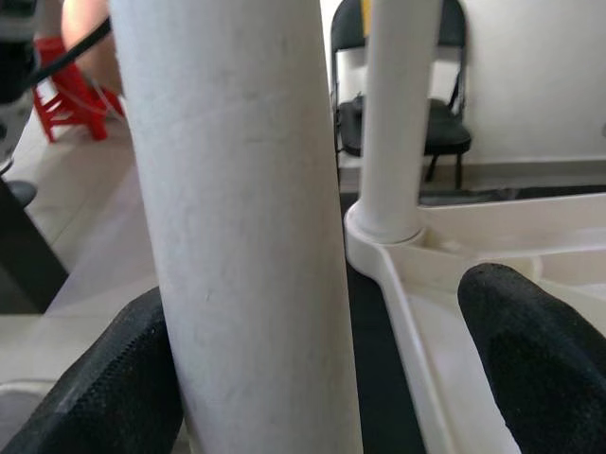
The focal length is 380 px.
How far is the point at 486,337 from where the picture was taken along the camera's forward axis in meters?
0.082

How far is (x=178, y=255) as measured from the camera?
0.063 m

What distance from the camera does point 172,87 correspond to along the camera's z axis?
60 millimetres

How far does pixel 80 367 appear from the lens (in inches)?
2.47

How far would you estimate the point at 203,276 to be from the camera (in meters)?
0.062

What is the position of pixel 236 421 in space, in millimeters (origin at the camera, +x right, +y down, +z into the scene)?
(-12, 34, 67)

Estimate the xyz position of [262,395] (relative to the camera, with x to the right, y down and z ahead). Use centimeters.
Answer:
(-0.7, 2.9, 6.6)

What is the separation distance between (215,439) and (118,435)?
0.017m

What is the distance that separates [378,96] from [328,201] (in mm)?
256

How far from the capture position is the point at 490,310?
0.270 feet

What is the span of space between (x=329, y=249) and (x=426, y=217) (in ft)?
0.974

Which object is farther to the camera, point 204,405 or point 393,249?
point 393,249

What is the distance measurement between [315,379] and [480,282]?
0.046 metres

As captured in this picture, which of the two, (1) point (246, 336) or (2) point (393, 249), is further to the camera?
(2) point (393, 249)

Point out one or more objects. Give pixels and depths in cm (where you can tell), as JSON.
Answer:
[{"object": "leg", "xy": [247, 237], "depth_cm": 6.0}, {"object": "red stool", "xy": [66, 105]}]

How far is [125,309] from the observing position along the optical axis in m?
0.073

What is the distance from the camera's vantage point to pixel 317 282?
66 mm

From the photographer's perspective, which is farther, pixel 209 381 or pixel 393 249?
pixel 393 249
